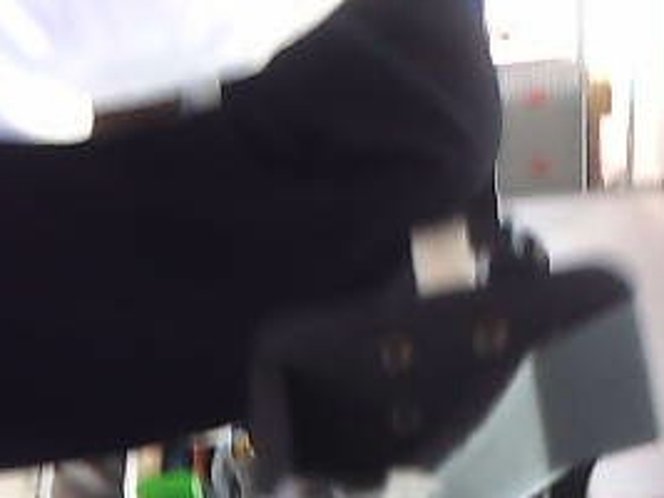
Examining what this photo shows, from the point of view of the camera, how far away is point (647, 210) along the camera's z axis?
524.5 cm

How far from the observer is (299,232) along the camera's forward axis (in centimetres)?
64.6

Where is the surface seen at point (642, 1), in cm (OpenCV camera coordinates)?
(139.2, -110.9, 504.1)

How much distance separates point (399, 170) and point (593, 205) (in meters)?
4.750

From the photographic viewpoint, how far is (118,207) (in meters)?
0.648

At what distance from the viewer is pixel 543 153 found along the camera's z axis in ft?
17.059

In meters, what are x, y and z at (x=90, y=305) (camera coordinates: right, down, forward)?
(-0.134, 0.032, 0.646)

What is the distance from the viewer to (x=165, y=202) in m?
0.648

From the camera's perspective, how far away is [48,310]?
2.112ft

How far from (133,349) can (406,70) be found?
8.83 inches

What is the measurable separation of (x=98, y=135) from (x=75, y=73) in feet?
0.139

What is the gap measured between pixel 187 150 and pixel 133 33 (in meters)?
0.071

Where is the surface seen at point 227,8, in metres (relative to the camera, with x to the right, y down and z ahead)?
(-0.056, -0.129, 0.629)

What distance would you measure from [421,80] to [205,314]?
185 mm

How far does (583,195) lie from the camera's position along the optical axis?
5247 millimetres

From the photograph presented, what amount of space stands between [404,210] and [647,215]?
4.819m

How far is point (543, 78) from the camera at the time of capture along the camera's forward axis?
513.0cm

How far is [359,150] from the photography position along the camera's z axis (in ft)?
2.138
